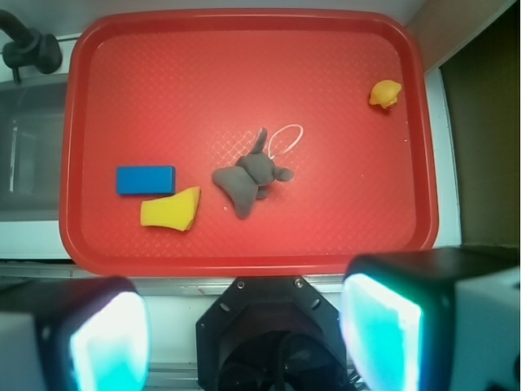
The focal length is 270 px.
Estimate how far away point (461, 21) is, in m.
0.237
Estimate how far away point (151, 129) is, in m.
0.296
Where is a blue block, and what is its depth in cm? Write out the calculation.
Location: (145, 180)
Endpoints: (116, 181), (174, 180)
Span in the image = sqrt((174 - 116)**2 + (181 - 180)**2) = 58 px
Physical span ~ 6.1 cm
Depth = focal length * physical span / span in the image = 270 * 6.1 / 58 = 28.4 cm
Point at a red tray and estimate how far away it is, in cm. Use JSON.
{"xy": [245, 253], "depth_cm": 28.4}
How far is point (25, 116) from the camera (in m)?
0.303
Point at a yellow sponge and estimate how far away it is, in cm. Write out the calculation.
Location: (169, 208)
Endpoints: (142, 202), (196, 210)
Span in the image = sqrt((196 - 142)**2 + (210 - 202)**2) = 55 px
Physical span ~ 5.4 cm
Depth = focal length * physical span / span in the image = 270 * 5.4 / 55 = 26.5 cm
